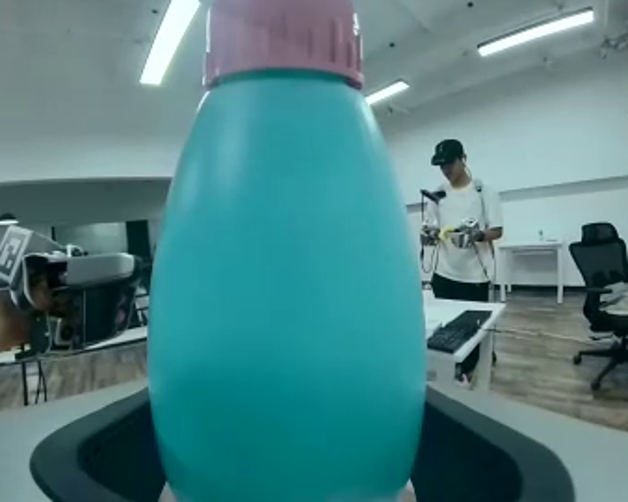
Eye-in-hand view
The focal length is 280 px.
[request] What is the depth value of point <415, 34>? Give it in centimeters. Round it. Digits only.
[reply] 329
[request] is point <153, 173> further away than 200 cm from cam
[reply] yes
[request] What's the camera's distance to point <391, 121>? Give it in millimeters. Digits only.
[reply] 5565
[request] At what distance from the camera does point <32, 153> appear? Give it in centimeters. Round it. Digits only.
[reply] 273
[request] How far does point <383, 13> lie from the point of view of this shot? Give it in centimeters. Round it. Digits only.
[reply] 289
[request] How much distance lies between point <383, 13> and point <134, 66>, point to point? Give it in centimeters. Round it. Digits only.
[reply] 369
